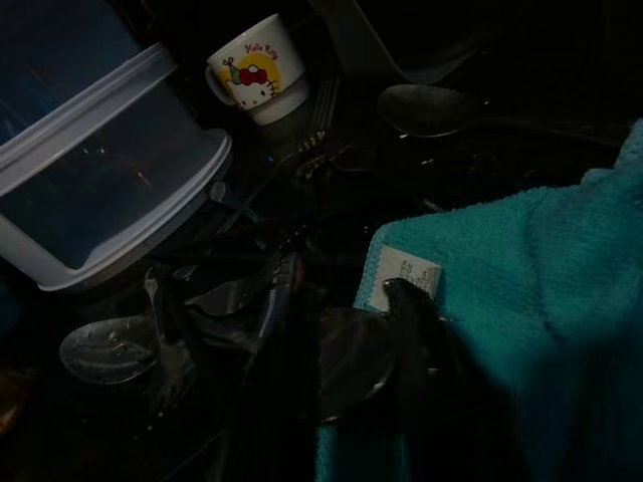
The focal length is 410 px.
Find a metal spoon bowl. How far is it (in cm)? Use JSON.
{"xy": [427, 107], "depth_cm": 24.1}
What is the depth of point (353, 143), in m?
0.284
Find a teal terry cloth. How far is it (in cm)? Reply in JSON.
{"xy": [532, 322], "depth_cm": 8.9}
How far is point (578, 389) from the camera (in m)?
0.084
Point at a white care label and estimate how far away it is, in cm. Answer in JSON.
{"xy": [393, 263], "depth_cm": 14.0}
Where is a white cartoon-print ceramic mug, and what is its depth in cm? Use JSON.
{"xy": [255, 71], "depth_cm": 39.8}
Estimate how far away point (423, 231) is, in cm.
13.5
